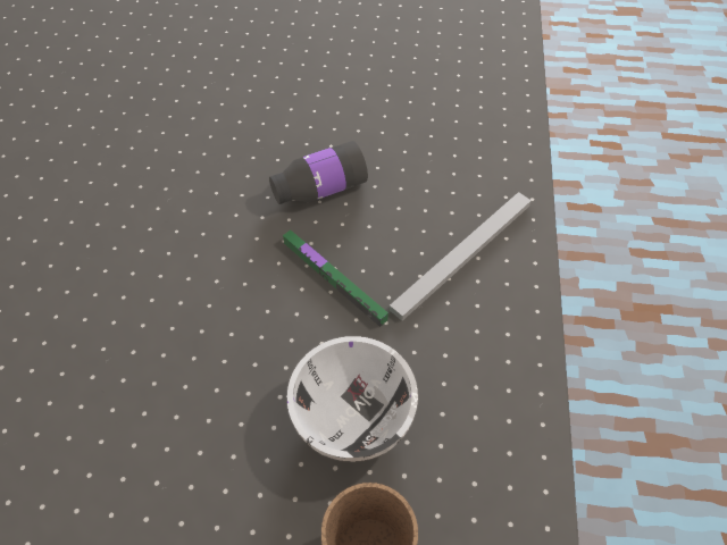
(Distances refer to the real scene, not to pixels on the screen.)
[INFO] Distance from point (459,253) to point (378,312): 0.106 m
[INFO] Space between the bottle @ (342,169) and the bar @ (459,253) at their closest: 0.120 m
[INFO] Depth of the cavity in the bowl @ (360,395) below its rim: 0.045 m
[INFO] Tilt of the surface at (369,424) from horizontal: 0 degrees
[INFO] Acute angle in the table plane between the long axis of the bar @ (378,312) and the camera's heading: 44 degrees
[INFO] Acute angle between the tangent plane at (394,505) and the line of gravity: 5 degrees
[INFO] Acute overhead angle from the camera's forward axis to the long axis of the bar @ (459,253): 45 degrees
